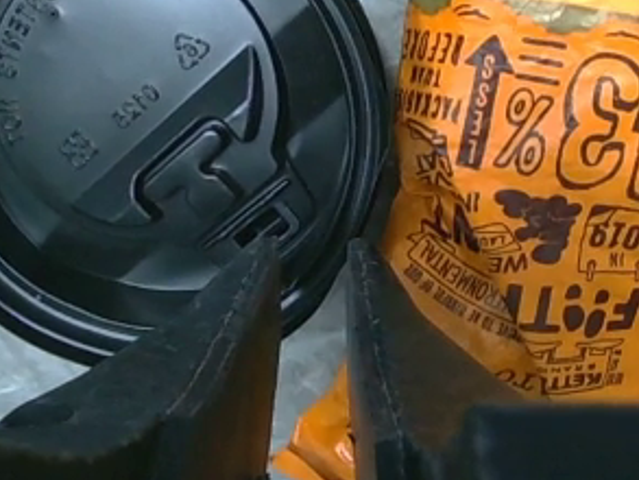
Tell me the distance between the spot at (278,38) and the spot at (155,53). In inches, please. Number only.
0.9
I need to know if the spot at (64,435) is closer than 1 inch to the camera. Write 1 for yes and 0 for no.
0
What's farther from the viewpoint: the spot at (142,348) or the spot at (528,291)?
spot at (528,291)
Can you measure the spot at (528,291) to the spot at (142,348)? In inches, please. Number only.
3.5
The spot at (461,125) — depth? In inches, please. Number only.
6.2
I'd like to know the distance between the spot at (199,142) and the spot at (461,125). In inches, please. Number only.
2.0
